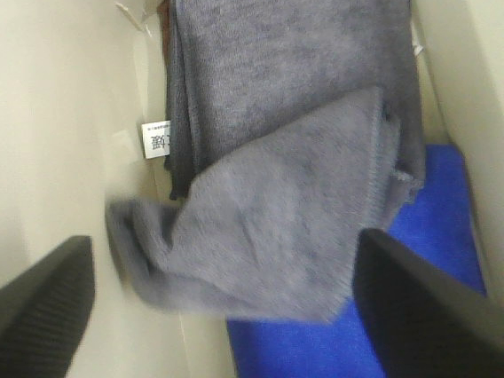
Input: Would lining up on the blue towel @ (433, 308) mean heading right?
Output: yes
